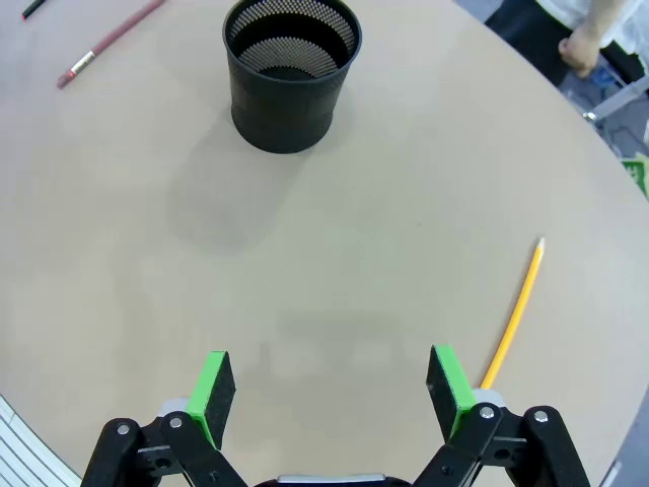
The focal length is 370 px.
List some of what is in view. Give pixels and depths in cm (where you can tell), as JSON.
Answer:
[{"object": "mesh pen holder", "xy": [291, 76]}, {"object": "yellow pencil", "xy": [516, 314], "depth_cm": 28.5}]

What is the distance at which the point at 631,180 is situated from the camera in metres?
0.35

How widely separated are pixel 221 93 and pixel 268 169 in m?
0.08

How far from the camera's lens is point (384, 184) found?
0.949 ft

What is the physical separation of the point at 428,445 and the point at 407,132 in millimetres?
261

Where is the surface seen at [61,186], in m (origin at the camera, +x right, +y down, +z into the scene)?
(-0.218, -0.055, 0.248)

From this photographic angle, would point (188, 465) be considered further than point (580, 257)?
No

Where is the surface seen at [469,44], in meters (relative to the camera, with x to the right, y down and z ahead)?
(0.153, -0.222, 0.330)

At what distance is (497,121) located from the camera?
1.046 feet

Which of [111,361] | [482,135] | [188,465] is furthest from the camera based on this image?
[482,135]

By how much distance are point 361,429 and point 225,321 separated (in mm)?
130

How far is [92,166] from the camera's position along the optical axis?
0.25 meters

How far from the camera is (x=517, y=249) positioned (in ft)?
0.99

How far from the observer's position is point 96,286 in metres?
0.24

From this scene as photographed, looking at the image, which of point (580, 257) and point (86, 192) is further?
point (580, 257)

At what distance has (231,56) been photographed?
181mm

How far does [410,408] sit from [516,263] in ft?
0.51

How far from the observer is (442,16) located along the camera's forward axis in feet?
1.09
